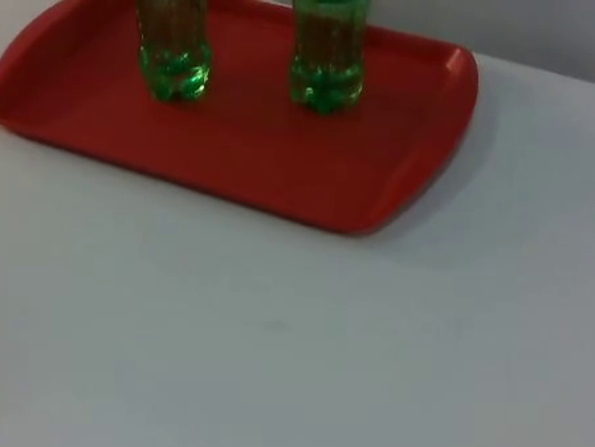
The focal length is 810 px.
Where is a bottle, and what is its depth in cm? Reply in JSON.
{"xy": [174, 40], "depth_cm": 64.1}
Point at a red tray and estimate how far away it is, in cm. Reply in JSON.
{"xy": [339, 173], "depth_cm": 61.0}
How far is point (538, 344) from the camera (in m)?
0.503
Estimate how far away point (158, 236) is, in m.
0.579
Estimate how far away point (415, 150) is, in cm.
62.0
